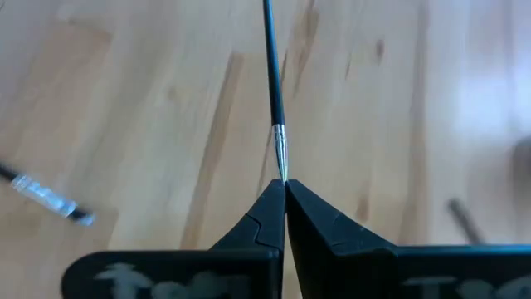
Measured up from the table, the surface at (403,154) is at 0.0 centimeters.
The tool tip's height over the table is 8.9 centimeters.
